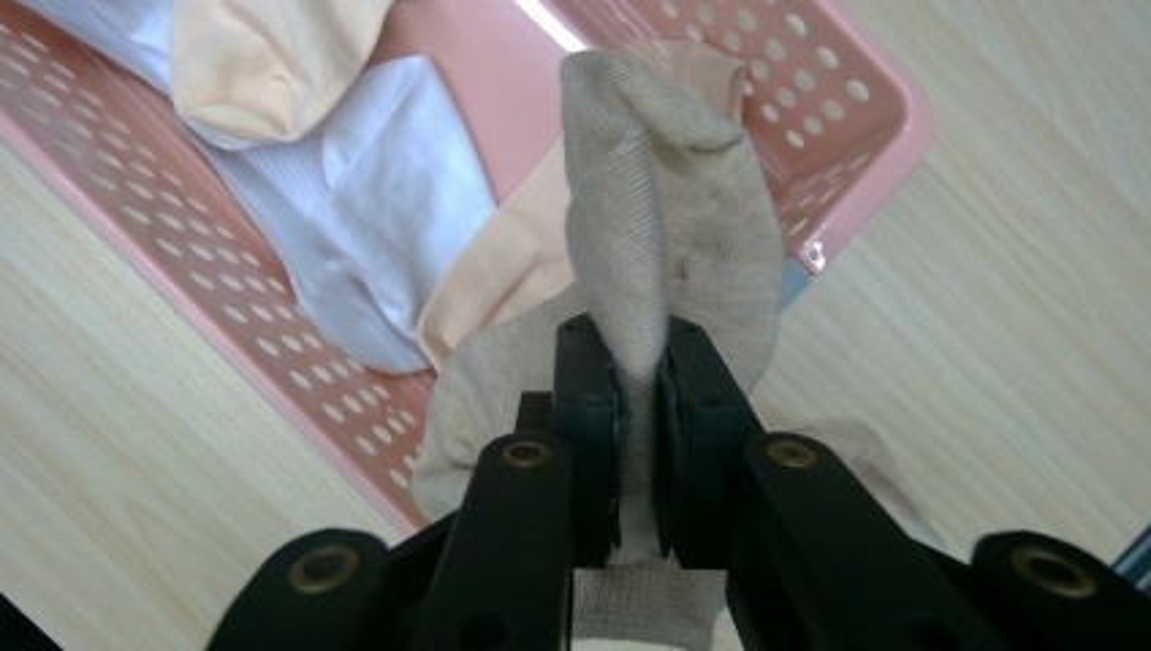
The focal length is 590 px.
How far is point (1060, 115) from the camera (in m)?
0.271
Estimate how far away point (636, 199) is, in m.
0.096
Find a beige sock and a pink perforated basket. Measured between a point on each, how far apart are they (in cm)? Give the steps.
Beige sock: pixel (270, 55), depth ≈ 22.9 cm
Pink perforated basket: pixel (837, 120), depth ≈ 21.6 cm
Offset across the image ≈ 21.7 cm
Depth offset = 22.9 - 21.6 = 1.3 cm
Distance = sqrt(offset across the image^2 + depth offset^2) = sqrt(21.7^2 + 1.3^2) = 21.7 cm
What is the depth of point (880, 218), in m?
0.269
